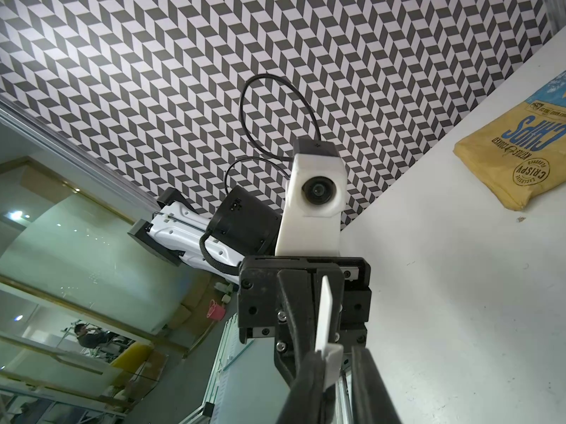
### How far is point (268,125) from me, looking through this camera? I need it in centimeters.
58.3

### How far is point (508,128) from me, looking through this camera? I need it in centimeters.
38.4

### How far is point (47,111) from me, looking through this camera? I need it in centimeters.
59.1

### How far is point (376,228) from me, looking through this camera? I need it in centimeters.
54.7

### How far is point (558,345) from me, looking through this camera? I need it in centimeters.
19.4

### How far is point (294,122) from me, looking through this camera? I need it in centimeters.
57.7

